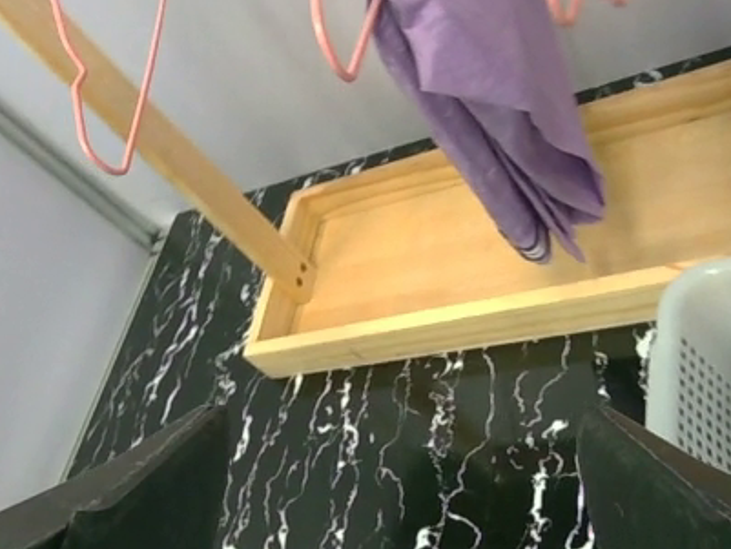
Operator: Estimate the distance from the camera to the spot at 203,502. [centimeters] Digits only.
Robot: 13.2
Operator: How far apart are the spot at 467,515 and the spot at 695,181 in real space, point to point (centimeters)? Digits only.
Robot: 36.5
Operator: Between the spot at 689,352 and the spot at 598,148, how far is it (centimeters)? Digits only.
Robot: 32.2
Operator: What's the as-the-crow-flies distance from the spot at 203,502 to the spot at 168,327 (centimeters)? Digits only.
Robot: 87.8
